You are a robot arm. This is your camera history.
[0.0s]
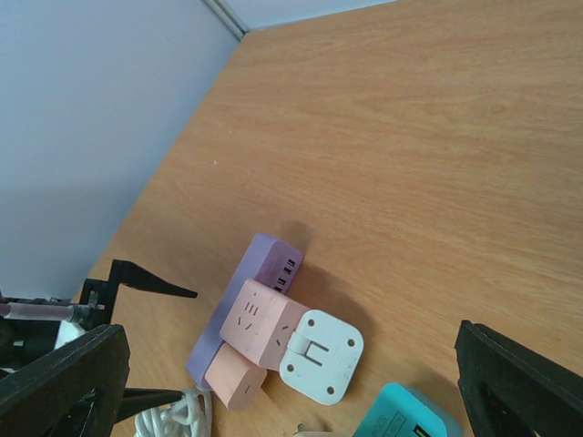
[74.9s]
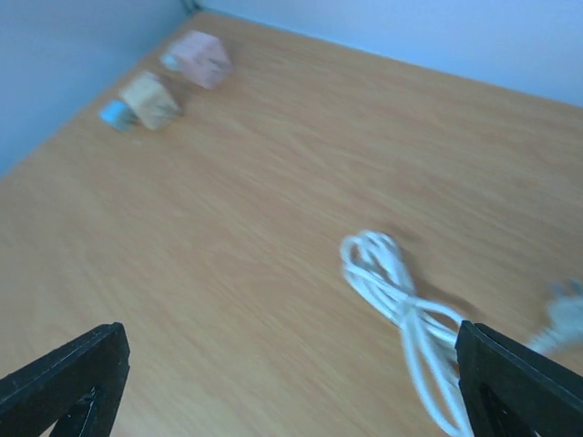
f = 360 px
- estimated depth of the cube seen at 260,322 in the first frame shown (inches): 12.2
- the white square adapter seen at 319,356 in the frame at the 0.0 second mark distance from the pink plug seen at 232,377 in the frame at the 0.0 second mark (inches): 3.1
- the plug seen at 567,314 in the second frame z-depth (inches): 11.1
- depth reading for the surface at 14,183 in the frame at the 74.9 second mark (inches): 23.9
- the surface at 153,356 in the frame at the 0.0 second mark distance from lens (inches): 18.3
